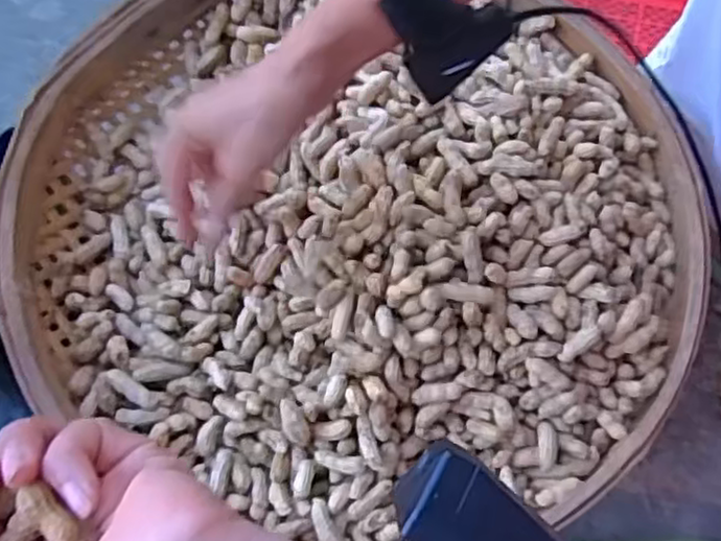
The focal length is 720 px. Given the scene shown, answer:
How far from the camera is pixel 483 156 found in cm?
54.5

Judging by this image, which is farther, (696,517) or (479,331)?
(696,517)

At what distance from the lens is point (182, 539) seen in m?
0.218

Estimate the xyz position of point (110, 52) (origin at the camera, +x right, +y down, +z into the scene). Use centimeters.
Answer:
(-19.3, -17.2, 60.7)

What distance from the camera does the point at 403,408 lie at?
526mm

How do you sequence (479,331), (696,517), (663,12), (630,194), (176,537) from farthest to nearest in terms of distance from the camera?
(663,12), (696,517), (630,194), (479,331), (176,537)

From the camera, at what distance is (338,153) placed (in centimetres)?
58.3

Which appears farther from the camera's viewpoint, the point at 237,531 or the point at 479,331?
the point at 479,331

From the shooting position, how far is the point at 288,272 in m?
0.570

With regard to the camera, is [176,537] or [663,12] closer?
[176,537]

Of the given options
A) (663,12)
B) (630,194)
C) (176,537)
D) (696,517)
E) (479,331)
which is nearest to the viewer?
(176,537)

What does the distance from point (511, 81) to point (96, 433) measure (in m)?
0.416

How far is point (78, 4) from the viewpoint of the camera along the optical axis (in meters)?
1.185

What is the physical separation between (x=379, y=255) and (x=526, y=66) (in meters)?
0.200

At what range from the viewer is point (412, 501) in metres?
0.224

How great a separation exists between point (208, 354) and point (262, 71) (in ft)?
0.780

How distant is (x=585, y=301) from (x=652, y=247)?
0.273 ft

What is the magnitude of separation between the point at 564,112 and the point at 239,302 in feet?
0.988

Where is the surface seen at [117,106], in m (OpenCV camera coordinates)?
(-0.199, -0.138, 0.644)

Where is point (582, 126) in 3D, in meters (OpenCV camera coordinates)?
(0.178, -0.114, 0.556)

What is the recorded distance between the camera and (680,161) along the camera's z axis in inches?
20.81

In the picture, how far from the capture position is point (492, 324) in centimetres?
51.0

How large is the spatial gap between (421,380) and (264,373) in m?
0.117
